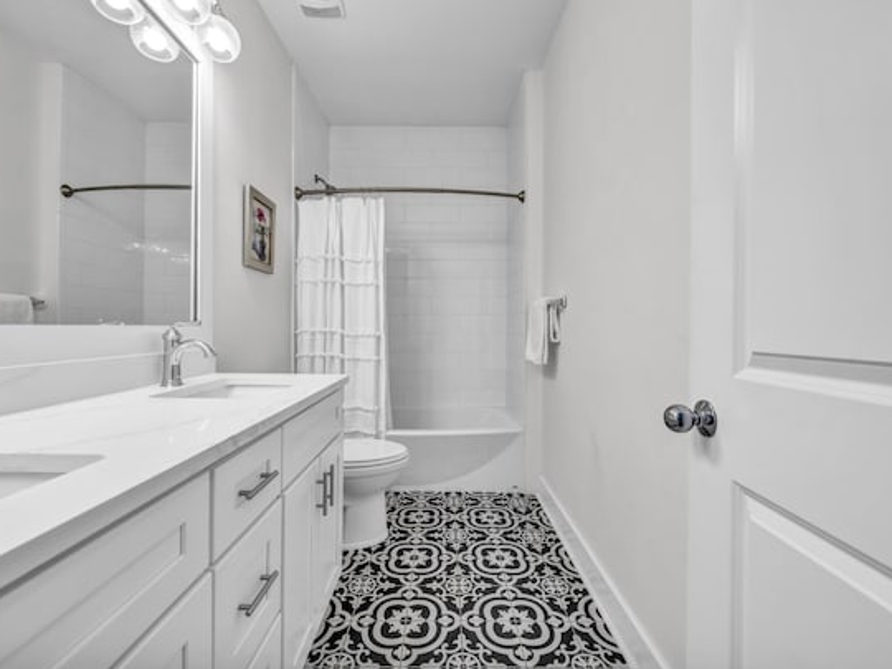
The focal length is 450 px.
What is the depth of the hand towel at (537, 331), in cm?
221.6
